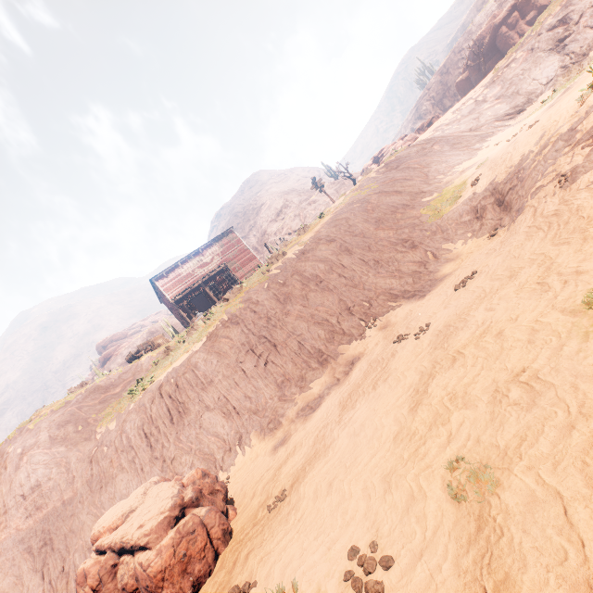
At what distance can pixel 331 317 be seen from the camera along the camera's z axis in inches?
508

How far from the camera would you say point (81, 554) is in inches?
424

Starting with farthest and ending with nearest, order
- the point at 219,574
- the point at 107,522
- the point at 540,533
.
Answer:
1. the point at 107,522
2. the point at 219,574
3. the point at 540,533

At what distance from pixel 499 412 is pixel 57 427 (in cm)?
1957

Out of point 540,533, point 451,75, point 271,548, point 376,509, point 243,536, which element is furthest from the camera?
point 451,75

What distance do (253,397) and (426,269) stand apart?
8.87 metres

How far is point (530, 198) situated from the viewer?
27.5 feet

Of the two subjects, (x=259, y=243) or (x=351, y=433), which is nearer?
(x=351, y=433)

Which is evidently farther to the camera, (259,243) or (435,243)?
(259,243)

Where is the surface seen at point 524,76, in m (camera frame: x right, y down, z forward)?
(18.48, -17.80, 23.98)

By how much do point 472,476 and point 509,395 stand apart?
1.26 m

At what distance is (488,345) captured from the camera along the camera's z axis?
5.15 metres

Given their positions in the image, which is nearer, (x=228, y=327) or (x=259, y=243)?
(x=228, y=327)

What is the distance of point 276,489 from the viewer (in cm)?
660

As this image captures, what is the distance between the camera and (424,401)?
5148mm

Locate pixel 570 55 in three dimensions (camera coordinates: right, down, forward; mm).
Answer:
(19522, -17210, 21141)

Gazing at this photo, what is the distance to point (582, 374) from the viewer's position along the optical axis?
11.0ft

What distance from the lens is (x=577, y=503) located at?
2.38m

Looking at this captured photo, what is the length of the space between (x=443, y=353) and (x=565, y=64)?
28488 millimetres

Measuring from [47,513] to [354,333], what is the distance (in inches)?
565

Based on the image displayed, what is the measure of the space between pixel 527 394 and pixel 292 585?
3.87 m

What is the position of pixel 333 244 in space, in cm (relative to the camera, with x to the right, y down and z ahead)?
(193, -277, 1567)

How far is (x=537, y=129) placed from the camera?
32.3ft
